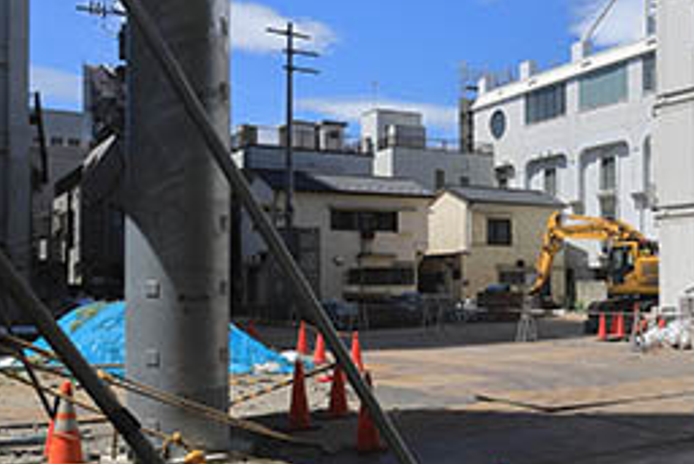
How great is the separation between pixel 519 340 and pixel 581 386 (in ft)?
35.6

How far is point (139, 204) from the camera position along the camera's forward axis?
8.41 meters

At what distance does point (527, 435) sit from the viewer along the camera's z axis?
957 centimetres

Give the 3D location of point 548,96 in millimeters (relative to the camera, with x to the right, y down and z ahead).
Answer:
(13198, -8837, 54175)

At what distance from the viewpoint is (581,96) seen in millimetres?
50986

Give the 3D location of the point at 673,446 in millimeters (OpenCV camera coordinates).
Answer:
(3503, 2315, 8617)

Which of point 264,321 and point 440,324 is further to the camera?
point 264,321

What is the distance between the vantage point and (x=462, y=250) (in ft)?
148

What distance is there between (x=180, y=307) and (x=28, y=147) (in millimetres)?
24137

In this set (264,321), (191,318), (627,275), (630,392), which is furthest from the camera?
(264,321)

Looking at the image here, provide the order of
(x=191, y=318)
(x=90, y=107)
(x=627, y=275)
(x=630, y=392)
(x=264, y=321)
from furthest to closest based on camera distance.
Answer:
(x=90, y=107) > (x=264, y=321) > (x=627, y=275) > (x=630, y=392) > (x=191, y=318)

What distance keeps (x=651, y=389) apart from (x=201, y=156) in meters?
8.39

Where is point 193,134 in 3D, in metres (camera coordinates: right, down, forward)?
(-1.33, -0.88, 8.27)

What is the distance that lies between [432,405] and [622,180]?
125 ft

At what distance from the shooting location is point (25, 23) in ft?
101

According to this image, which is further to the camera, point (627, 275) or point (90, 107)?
point (90, 107)

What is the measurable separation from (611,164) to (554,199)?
429cm

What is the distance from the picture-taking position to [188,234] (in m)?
8.32

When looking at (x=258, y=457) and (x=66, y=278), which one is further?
(x=66, y=278)

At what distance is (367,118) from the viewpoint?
67.6 m

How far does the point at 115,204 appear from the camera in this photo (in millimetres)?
35493

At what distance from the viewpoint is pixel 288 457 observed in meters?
8.81

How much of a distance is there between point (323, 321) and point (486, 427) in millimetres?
6830
